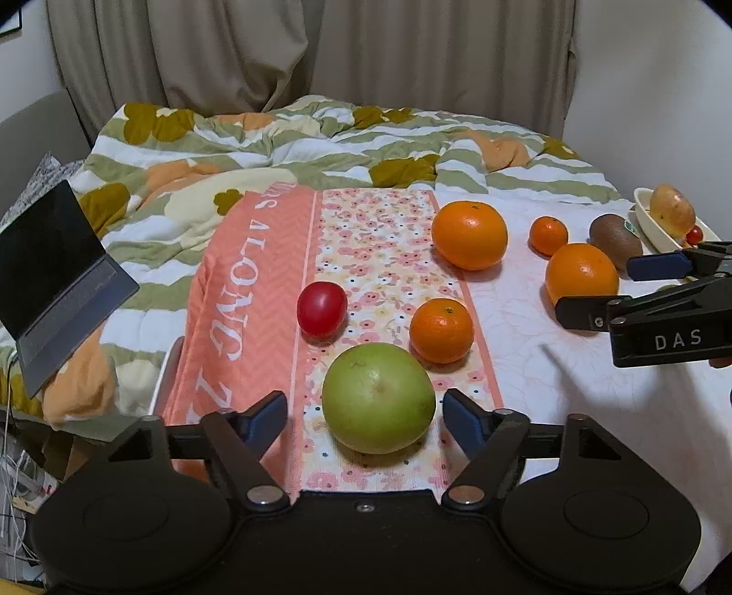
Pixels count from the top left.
Subtracting the depth of the round green apple at (379, 398) from that of the surface at (441, 181) gives 485 mm.
The surface at (295, 258) lies at roughly 251 mm from the camera.
Weighing the surface at (394, 121) against the surface at (488, 181) for camera distance, the nearer is the surface at (488, 181).
As the crow flies, the surface at (488, 181) to the round green apple at (379, 398) is 794 mm.
The scene depth at the surface at (596, 105) is 888 mm.
Between the surface at (296, 463) and the surface at (403, 91), the nearer to the camera turns out to be the surface at (296, 463).
